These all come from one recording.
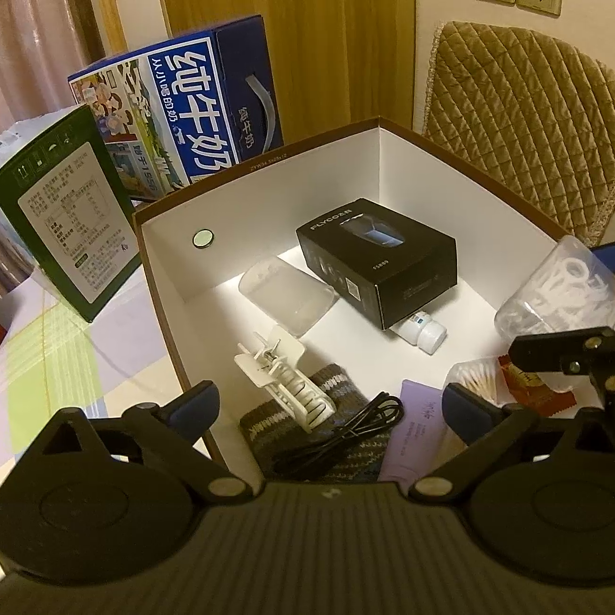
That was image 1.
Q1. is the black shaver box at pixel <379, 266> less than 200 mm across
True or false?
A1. True.

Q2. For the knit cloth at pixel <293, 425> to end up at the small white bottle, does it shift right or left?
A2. Right.

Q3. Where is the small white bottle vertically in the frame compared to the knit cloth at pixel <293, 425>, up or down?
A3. Up.

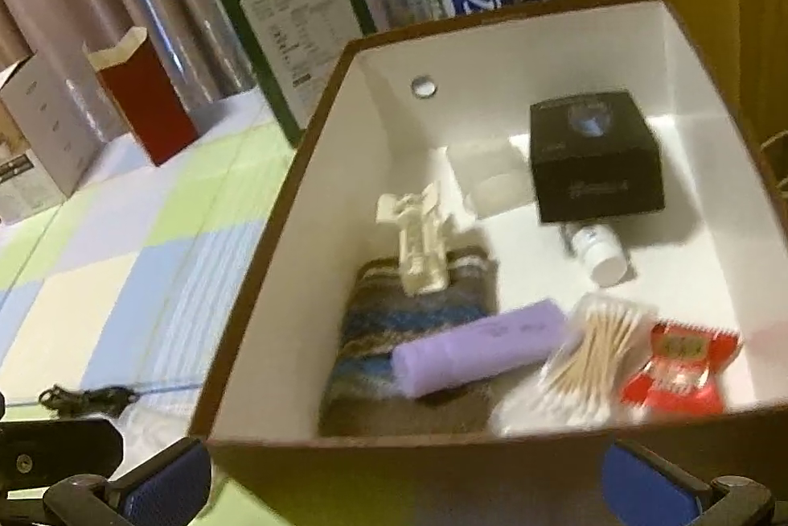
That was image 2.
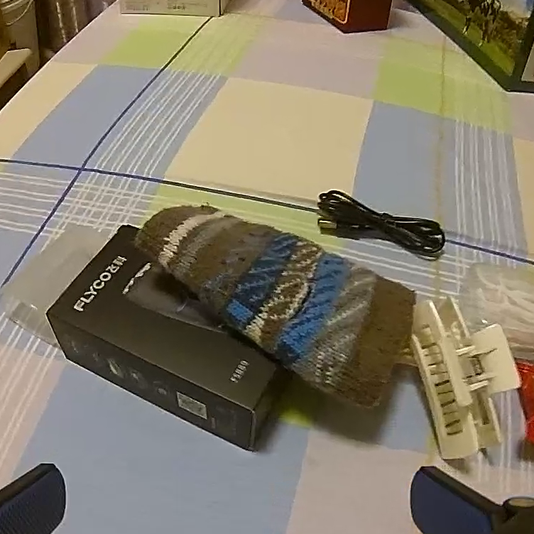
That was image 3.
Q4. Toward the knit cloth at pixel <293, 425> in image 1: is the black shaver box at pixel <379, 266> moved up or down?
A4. Down.

